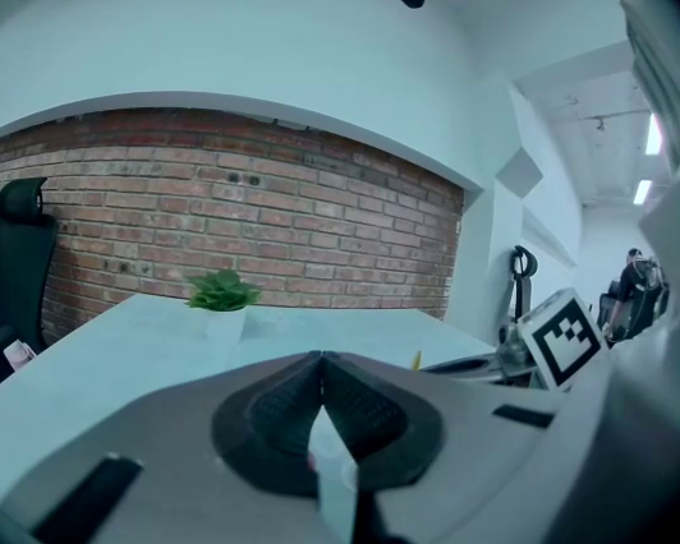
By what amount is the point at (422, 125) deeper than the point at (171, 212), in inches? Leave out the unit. 5.5
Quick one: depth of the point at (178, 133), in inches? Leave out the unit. 17.1
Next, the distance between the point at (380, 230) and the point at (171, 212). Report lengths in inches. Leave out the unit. 31.0
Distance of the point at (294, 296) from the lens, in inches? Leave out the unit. 27.7
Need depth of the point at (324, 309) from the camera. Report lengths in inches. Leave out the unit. 29.4
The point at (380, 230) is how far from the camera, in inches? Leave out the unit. 31.1
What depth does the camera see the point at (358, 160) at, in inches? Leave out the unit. 27.5
